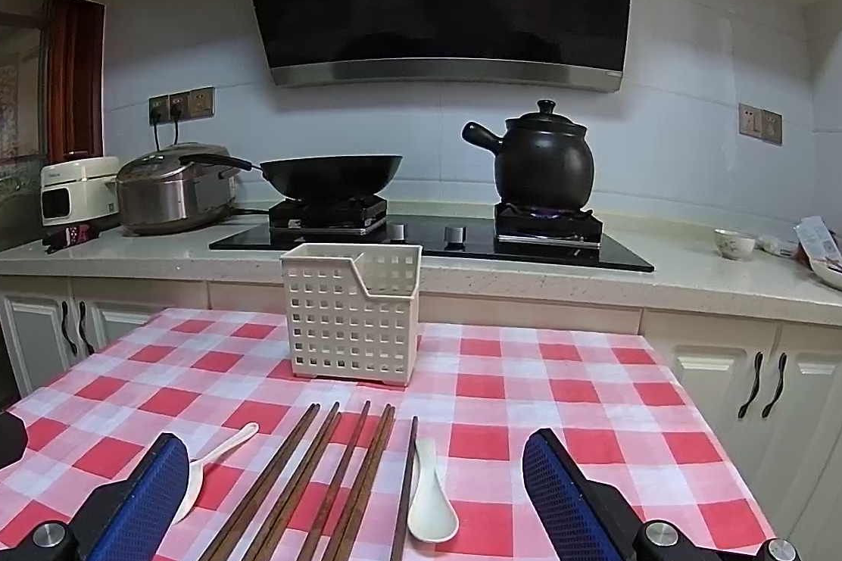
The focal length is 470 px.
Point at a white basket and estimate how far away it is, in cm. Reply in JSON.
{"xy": [351, 298], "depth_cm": 50.5}
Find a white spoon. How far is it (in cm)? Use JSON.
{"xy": [431, 514], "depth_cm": 31.6}
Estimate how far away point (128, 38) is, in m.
1.28
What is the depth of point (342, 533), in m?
0.31
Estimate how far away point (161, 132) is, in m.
1.36
